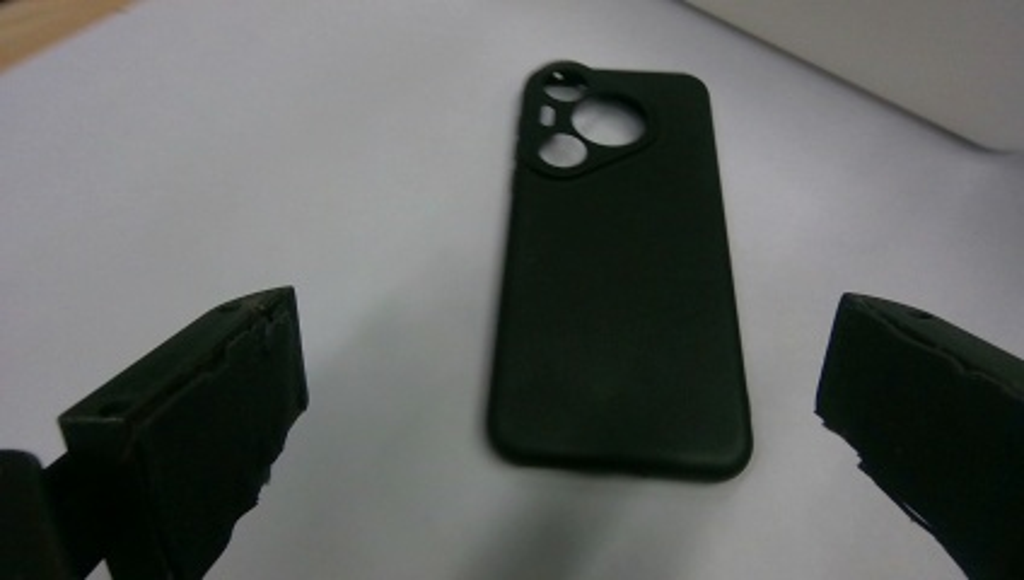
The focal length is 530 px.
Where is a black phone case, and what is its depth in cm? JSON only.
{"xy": [619, 385], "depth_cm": 15.7}
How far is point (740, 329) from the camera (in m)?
0.175
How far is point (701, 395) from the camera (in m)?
0.155
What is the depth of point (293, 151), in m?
0.216
